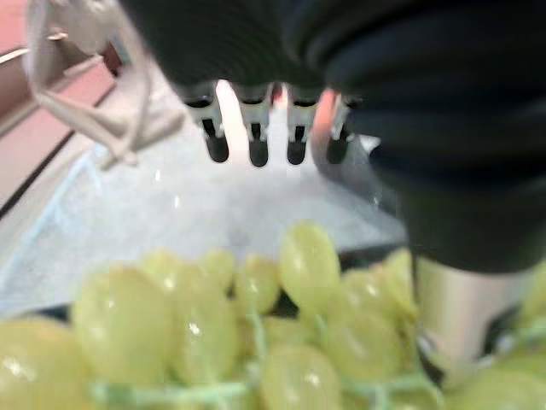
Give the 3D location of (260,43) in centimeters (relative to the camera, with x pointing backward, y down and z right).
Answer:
(-7.0, -4.6, -0.5)

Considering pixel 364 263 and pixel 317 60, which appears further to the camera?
pixel 364 263

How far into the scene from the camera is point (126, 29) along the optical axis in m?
0.286

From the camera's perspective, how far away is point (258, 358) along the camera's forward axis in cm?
8.1

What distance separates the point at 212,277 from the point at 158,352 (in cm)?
3.4

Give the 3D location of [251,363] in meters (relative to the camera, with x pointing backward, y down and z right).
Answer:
(-0.080, 0.042, -0.008)

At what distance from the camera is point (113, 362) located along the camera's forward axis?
6.7 cm

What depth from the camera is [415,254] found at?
0.211 feet

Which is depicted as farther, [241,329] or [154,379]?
[241,329]

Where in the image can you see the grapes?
[256, 342]

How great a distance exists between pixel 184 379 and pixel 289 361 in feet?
0.097

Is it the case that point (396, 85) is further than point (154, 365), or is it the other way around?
point (154, 365)

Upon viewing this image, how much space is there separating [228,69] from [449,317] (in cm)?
9.0

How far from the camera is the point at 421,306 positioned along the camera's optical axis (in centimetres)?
7.0

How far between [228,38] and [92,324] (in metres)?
0.080

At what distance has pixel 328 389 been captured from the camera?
69mm

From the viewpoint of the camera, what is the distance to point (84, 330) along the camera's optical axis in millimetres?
68

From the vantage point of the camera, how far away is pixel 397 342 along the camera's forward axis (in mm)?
81
